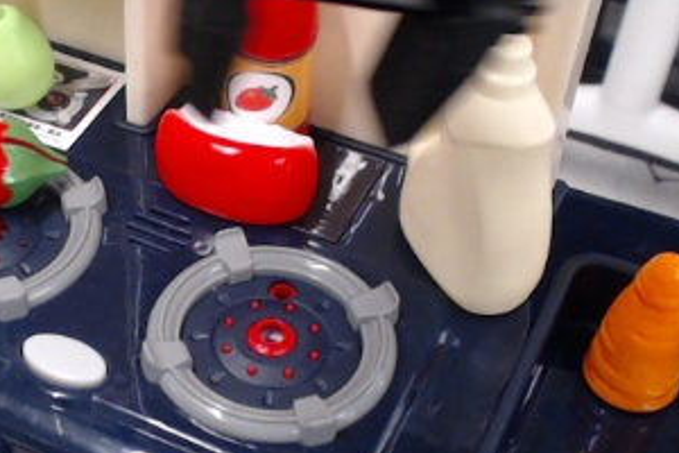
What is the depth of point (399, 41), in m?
0.37
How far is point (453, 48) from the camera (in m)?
0.34
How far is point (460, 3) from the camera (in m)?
0.34
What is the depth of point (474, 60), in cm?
34.4
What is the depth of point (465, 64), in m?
0.34
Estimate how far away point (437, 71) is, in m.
0.35
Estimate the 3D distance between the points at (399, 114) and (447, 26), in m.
0.03
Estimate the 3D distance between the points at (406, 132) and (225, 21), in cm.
6.5
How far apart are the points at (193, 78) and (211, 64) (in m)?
0.007
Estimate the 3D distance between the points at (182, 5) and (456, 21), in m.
0.07
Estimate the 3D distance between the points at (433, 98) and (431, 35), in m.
0.02
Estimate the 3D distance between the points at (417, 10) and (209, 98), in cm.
5.6
